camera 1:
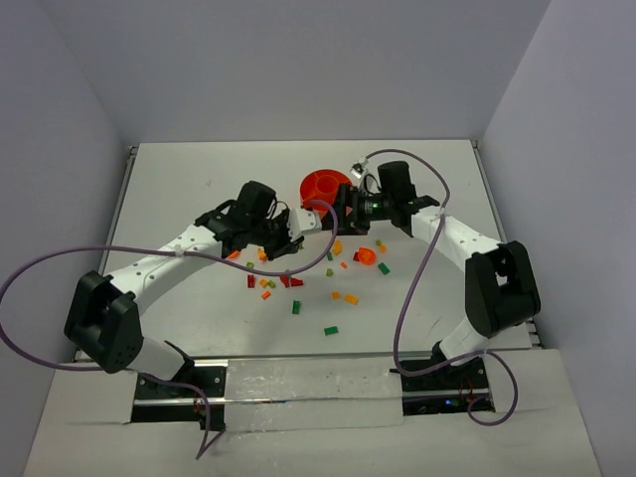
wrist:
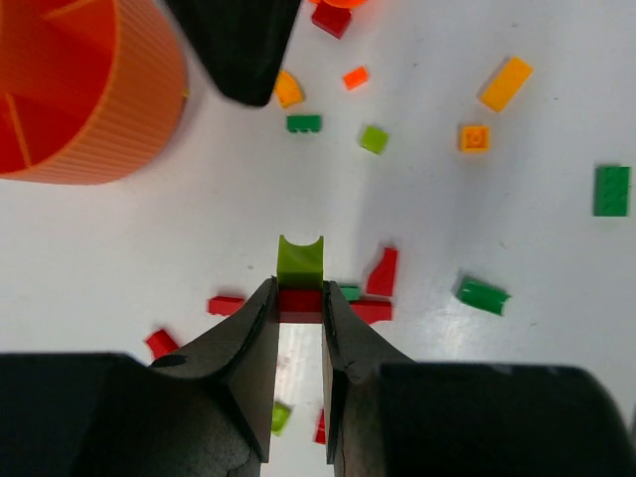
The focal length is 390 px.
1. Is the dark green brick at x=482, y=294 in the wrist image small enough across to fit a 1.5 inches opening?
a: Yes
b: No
a
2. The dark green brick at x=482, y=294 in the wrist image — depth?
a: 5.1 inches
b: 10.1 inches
b
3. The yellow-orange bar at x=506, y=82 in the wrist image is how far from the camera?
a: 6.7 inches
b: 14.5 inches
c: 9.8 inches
c
